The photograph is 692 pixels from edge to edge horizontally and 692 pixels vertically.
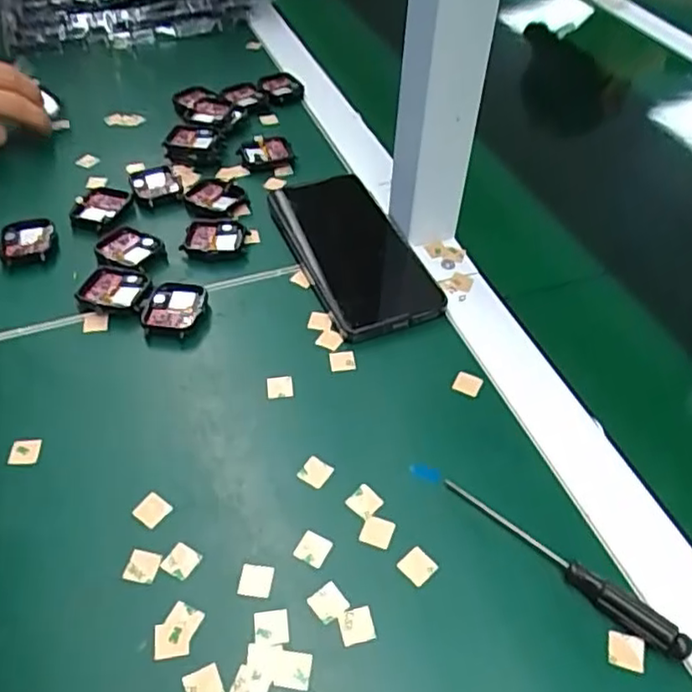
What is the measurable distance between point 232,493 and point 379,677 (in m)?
0.120

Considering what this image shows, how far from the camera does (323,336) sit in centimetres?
43.4

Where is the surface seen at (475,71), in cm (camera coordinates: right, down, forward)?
(8.0, -16.9, 40.5)

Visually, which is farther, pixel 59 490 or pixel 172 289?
pixel 172 289

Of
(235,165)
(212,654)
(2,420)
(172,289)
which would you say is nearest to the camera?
(212,654)

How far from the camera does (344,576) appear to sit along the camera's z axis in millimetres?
326

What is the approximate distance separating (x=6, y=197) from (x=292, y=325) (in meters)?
0.267

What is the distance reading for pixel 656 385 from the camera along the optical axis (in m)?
0.832

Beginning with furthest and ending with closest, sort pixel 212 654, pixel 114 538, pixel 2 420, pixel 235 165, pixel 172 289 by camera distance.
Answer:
pixel 235 165
pixel 172 289
pixel 2 420
pixel 114 538
pixel 212 654

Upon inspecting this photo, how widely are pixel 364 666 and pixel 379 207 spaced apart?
33.6cm

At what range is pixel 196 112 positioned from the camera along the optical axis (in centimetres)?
60.6

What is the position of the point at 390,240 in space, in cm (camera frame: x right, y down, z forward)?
(3.5, -8.1, 50.5)

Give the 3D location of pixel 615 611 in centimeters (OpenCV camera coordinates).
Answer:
(12.7, 12.5, 30.9)

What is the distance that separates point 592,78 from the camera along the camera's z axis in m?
1.288

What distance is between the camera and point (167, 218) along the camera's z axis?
517mm

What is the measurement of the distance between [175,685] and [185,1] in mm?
709

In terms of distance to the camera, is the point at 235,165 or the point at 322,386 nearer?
the point at 322,386

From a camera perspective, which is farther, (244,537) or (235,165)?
(235,165)

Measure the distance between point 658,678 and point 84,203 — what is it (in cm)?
48.8

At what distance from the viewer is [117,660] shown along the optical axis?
29.7cm

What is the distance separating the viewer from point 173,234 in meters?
0.500

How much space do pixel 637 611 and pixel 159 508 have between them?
24.0 centimetres

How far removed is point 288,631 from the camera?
30.8 centimetres
